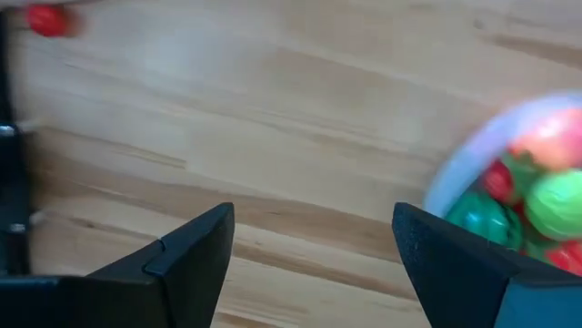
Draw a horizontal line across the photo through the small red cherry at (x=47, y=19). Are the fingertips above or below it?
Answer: below
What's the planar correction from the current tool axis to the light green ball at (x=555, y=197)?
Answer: right by 17.2cm and down by 3.4cm
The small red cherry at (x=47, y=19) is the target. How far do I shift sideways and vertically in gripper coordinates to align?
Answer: left by 21.2cm and up by 8.7cm
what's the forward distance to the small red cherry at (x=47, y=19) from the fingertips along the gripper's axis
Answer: about 16.8cm
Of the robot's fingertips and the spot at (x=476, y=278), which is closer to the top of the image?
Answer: the robot's fingertips
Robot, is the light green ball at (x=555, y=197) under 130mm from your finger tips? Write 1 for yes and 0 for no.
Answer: 0
